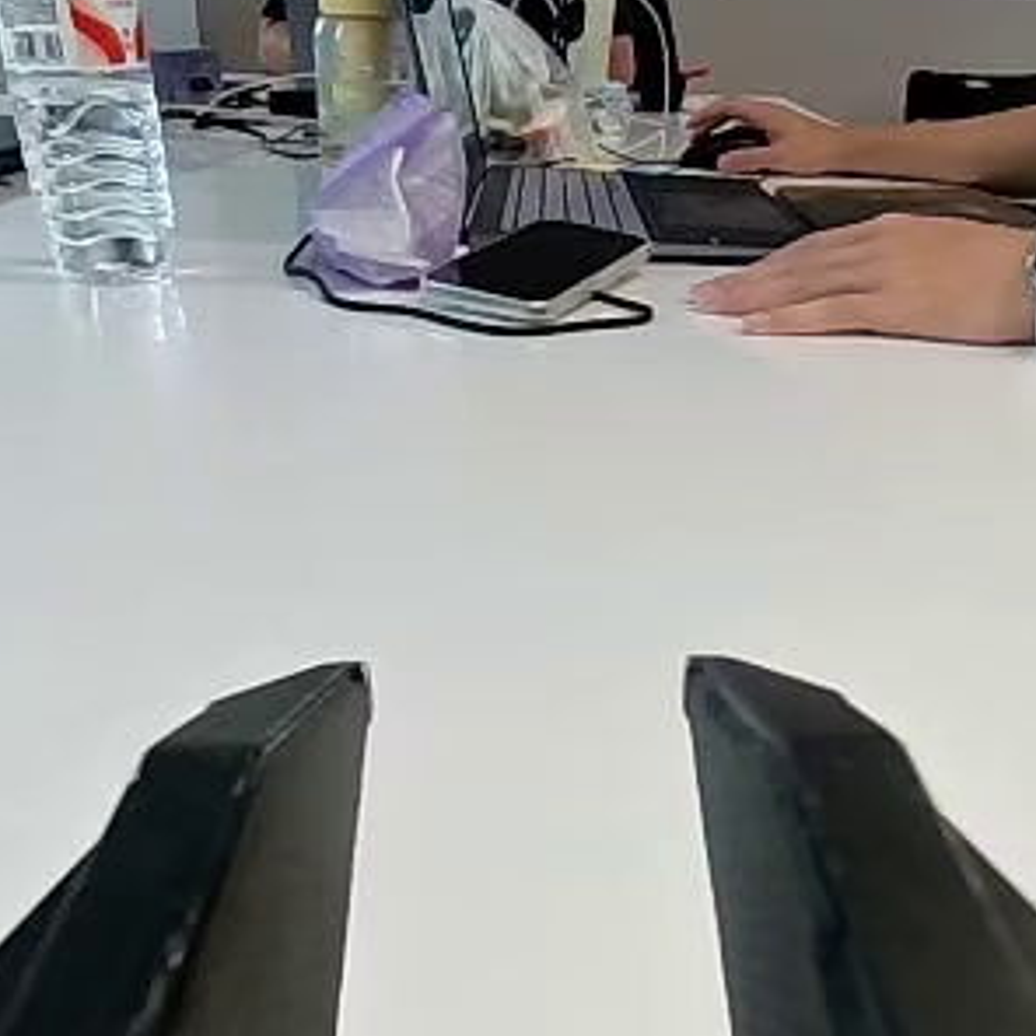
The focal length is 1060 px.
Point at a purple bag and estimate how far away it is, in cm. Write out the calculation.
Position in the image: (393, 201)
Opposite edges: (388, 106), (388, 285)
Size in the image = 285 - 106 = 179 px
Real size ~ 9.4 cm
Depth = focal length * real size / size in the image = 1060 * 9.4 / 179 = 55.7 cm
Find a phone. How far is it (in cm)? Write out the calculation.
Position in the image: (589, 253)
Opposite edges: (435, 271), (635, 271)
Size in the image = 635 - 435 = 200 px
Real size ~ 11.5 cm
Depth = focal length * real size / size in the image = 1060 * 11.5 / 200 = 61.0 cm
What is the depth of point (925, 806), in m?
0.069
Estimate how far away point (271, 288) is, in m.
0.616
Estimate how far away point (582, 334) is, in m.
0.560
